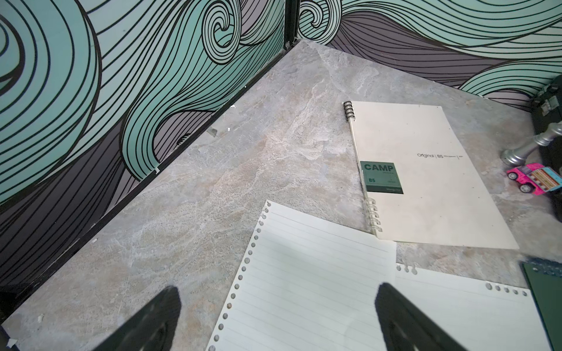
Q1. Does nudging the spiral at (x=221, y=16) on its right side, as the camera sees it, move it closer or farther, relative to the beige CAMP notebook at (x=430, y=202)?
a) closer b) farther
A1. b

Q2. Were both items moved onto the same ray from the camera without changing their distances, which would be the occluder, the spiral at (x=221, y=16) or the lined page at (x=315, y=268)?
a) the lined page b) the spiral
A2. a

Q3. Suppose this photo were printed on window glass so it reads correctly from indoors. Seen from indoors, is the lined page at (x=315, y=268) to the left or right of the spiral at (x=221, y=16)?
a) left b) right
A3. b

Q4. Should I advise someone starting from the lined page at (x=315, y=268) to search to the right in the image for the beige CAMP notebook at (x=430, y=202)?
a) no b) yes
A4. b

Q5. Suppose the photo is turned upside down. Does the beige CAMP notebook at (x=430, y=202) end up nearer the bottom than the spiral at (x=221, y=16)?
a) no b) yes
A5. a

